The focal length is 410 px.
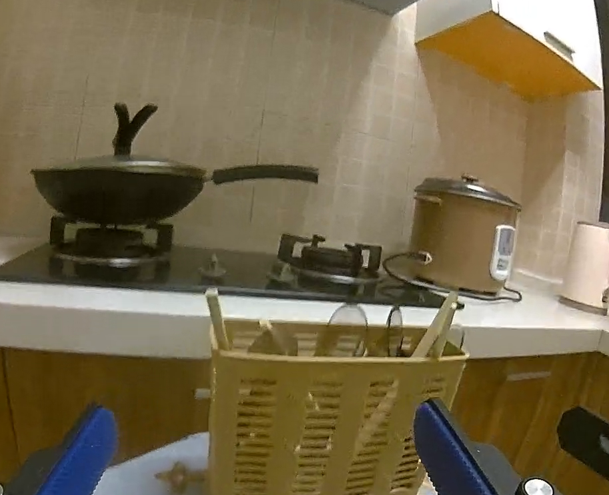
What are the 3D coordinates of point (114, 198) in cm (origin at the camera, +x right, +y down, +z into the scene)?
(-28.1, -7.9, 56.5)

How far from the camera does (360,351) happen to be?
32.8 centimetres

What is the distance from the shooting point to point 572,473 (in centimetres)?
69.4

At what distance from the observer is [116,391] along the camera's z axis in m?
0.403

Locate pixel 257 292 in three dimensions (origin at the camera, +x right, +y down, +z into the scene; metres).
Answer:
(-0.061, 0.058, 0.525)

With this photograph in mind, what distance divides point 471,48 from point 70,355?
4.076ft

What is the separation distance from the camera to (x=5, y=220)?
80.1 cm

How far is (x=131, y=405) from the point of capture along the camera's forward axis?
0.411 metres

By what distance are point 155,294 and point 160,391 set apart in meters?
0.116

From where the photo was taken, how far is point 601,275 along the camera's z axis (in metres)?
0.895

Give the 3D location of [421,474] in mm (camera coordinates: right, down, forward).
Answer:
(102, 185, 295)

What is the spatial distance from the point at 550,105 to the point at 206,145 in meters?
1.175

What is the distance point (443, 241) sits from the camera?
0.880 meters

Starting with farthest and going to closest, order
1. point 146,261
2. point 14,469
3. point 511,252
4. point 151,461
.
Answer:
1. point 511,252
2. point 146,261
3. point 14,469
4. point 151,461

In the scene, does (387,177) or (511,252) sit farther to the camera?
(387,177)

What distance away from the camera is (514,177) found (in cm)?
133.0

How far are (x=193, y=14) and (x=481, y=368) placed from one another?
1.013 metres

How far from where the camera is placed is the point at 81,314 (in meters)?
0.366

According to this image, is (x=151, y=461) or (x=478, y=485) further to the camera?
(x=151, y=461)

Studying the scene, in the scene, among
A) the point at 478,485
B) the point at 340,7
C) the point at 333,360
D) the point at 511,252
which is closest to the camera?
the point at 478,485

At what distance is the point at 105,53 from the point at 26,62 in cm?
20.9

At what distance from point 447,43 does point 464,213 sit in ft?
1.914

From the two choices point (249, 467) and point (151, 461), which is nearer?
point (249, 467)
